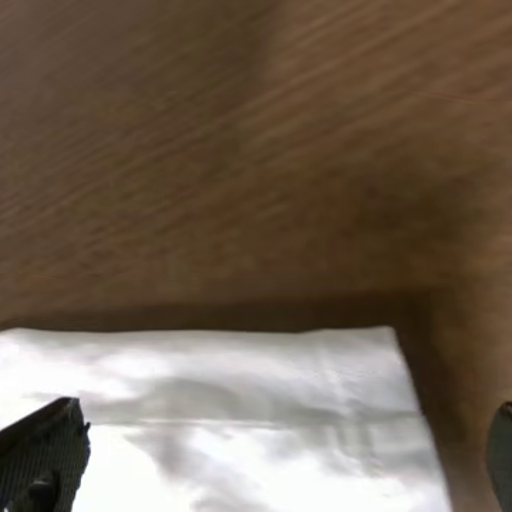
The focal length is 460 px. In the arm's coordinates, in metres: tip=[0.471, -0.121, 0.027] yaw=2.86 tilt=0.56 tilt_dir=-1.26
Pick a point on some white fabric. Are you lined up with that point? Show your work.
White fabric: at (252, 421)
Going straight down, the gripper lands at: (328, 383)
Error right in the picture ~ -0.023 m
Error up in the picture ~ -0.014 m
Picture right, in the arm's axes = (cos(yaw), sin(yaw)) = (cos(2.86), sin(2.86)) = (-0.961, 0.278)
Picture up, in the arm's axes = (-sin(yaw), cos(yaw)) = (-0.278, -0.961)
Move = error right * picture right + error up * picture up = -0.023 * (-0.961, 0.278) + (-0.014) * (-0.278, -0.961) = (0.026, 0.007) m
New position = tip + move = (0.471, -0.121) + (0.026, 0.007) = (0.497, -0.114) m
Length of the move = sqrt(0.026**2 + 0.007**2) = 0.027 m
Lined up (within 0.02 m)? 0.027 >= 0.02, so no
